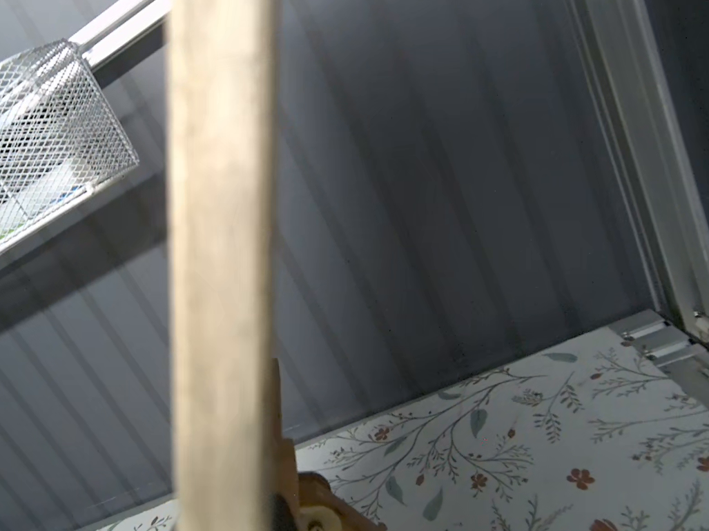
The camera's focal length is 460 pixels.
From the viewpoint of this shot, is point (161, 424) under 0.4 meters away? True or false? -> false
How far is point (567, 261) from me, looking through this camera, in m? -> ~0.501 meters
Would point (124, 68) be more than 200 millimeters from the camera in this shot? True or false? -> true
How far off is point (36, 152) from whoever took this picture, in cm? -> ~31.2 centimeters
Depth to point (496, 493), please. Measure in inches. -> ~16.0 inches
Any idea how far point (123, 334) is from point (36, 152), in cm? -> ~23.4 centimeters
